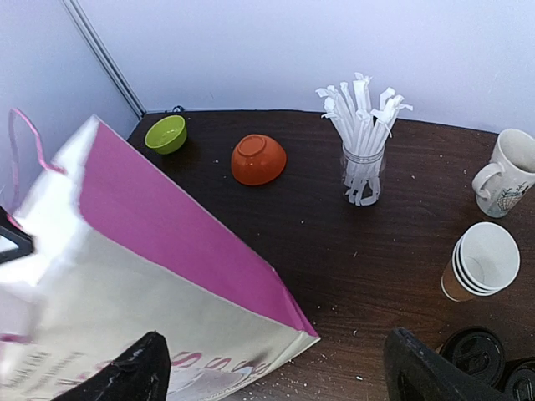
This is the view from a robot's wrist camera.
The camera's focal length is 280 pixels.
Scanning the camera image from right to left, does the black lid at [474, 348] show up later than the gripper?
no
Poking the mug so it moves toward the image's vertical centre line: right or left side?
right
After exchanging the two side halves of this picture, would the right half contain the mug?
no
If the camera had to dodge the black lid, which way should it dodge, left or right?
left
